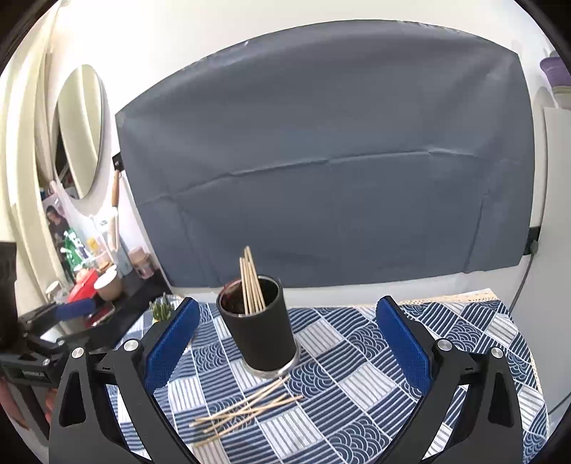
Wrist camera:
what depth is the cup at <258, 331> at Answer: Approx. 291 millimeters.
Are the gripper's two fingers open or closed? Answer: The two fingers are open, with a wide gap between them.
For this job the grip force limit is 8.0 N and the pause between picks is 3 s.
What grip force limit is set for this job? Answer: The grip force limit is 8.0 N.
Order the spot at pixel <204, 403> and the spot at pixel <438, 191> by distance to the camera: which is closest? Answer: The spot at pixel <204, 403>.
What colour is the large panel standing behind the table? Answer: The large panel is dark grey.
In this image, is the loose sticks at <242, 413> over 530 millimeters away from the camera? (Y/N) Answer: N.
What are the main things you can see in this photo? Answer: a cup, thin sticks, a patterned cloth, a dark panel, a mirror, gripper fingers
